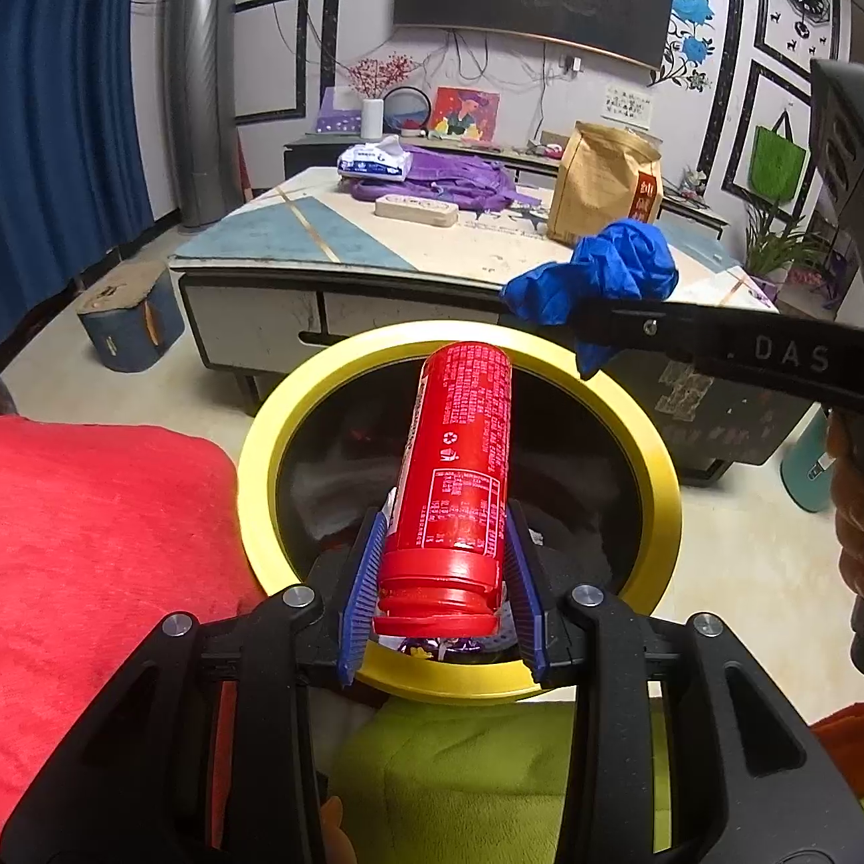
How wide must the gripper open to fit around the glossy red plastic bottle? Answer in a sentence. The breadth of the glossy red plastic bottle is about 3.0 centimeters.
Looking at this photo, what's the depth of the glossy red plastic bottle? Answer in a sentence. From the lens, the glossy red plastic bottle is about 10.4 centimeters away.
